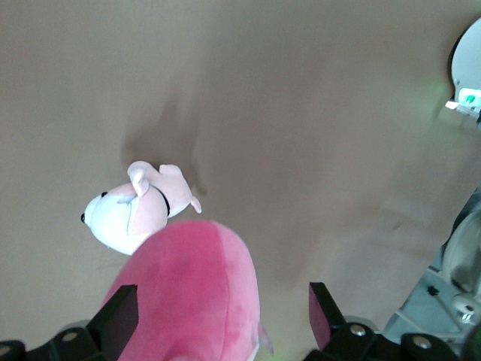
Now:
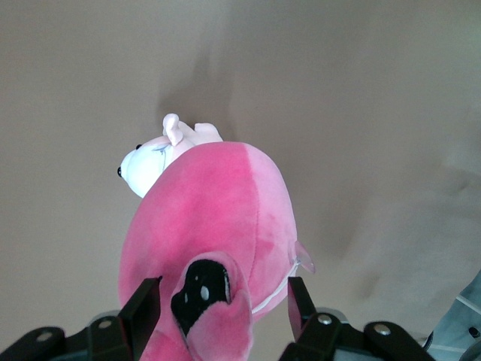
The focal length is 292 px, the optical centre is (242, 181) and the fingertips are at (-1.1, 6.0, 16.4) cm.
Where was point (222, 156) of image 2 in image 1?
[197, 245]
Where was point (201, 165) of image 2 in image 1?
[176, 254]
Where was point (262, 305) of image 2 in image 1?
out of view
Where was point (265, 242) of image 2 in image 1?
[232, 333]
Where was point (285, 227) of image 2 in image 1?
[250, 313]
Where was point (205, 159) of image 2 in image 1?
[181, 247]
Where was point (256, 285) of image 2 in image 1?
out of view
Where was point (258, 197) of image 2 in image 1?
[229, 291]
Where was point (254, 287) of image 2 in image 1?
out of view
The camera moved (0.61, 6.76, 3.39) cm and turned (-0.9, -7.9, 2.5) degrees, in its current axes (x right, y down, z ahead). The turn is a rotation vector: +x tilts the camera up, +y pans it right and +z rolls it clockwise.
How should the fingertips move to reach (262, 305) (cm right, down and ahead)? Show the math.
Match in image 1: out of view, so can't triangulate
Depth by eye ≈ 15.4 cm
Right of the camera = (x − centre x) × depth ÷ focal length = (262 − 242) × 15.4 ÷ 292 = 1.1 cm
Down from the camera = (y − centre y) × depth ÷ focal length = (305 − 181) × 15.4 ÷ 292 = 6.5 cm
Offset = (right, down, depth) − fingertips = (1.1, 6.5, 15.4) − (-1.1, 6.0, 16.4) = (2.2, 0.5, -1.0) cm
Between the fingers? maybe
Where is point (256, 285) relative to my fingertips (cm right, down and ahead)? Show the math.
Match in image 1: out of view, so can't triangulate
Depth by eye ≈ 15.0 cm
Right of the camera = (x − centre x) × depth ÷ focal length = (256 − 242) × 15.0 ÷ 292 = 0.7 cm
Down from the camera = (y − centre y) × depth ÷ focal length = (285 − 181) × 15.0 ÷ 292 = 5.3 cm
Offset = (right, down, depth) − fingertips = (0.7, 5.3, 15.0) − (-1.1, 6.0, 16.4) = (1.8, -0.7, -1.4) cm
Between the fingers? yes
